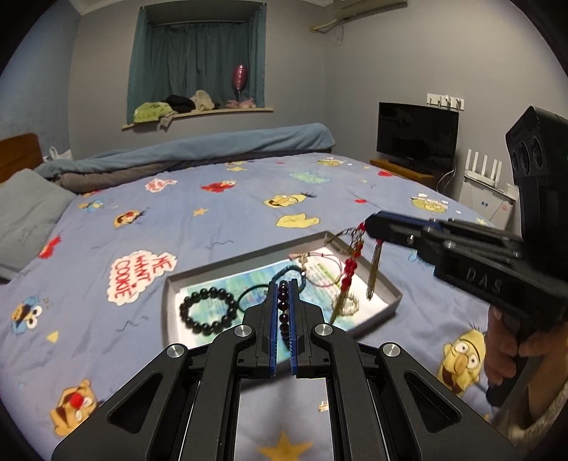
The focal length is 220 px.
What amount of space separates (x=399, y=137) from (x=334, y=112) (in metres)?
1.065

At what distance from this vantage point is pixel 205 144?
41.25 inches

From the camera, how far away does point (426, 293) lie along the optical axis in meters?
0.289

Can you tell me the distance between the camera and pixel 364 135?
191.2 cm

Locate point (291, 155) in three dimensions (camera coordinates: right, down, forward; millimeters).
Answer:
(46, -460, 1220)

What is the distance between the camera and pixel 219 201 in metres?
0.637

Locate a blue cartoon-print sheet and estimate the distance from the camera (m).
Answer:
[212,219], 0.535 m

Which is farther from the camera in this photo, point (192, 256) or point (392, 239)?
point (192, 256)

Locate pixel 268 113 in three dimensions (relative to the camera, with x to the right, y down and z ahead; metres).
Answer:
(-0.173, -1.341, 2.166)

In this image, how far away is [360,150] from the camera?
2.012 meters

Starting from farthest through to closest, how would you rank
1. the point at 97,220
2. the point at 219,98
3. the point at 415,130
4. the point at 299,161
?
the point at 219,98, the point at 415,130, the point at 299,161, the point at 97,220

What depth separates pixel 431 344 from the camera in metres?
0.208

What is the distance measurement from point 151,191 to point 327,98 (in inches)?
92.38

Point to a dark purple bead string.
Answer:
(284,305)

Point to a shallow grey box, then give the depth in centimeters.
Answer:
(386, 285), 27.9 centimeters

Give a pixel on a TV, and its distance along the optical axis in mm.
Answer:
[418,137], 1255 mm

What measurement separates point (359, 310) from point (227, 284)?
20.4 cm

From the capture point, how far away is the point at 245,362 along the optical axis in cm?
6.7

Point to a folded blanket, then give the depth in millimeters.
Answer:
(212,148), 1062 millimeters

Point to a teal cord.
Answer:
[284, 272]

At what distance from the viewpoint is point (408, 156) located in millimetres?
1393

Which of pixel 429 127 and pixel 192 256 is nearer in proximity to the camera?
pixel 192 256

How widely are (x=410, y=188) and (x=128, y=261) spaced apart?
0.912m
